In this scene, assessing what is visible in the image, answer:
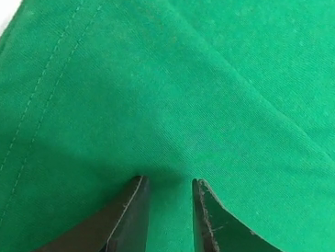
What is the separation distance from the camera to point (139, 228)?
12.7 cm

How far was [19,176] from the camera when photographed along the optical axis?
133mm

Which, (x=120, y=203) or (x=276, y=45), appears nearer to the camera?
(x=120, y=203)

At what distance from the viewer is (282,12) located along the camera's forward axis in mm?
174

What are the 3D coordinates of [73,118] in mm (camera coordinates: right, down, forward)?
(-35, -3, 137)

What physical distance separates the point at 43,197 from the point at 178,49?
0.260ft

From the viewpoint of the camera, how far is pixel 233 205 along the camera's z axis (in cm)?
17.9

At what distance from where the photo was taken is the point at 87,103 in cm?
13.7

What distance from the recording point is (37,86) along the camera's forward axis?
0.129 metres

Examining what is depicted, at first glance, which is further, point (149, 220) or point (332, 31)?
point (332, 31)

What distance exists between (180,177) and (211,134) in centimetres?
2.4

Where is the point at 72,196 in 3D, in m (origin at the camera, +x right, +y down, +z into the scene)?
(-0.037, 0.028, 0.143)

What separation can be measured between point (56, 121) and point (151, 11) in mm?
56

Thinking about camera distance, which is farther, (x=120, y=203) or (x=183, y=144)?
(x=183, y=144)

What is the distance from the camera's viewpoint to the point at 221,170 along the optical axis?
171 mm

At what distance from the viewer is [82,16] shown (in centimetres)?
13.1

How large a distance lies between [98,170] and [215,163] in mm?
55
